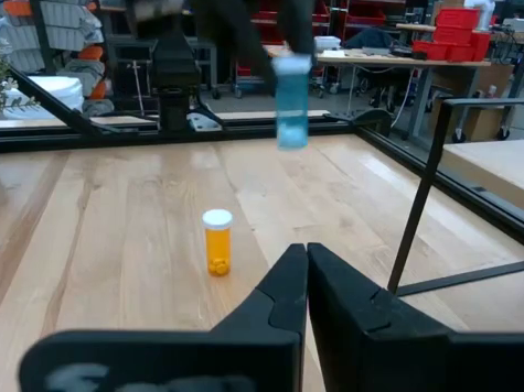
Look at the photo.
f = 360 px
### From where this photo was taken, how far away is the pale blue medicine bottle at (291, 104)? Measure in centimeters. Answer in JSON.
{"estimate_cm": 24.1}

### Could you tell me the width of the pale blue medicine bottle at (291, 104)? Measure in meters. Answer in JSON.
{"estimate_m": 0.022}

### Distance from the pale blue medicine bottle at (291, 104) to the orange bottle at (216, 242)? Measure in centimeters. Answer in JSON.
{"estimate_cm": 14.7}

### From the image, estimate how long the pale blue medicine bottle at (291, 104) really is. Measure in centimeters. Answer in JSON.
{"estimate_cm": 6.5}

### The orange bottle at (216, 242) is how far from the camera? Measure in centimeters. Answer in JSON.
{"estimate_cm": 32.3}

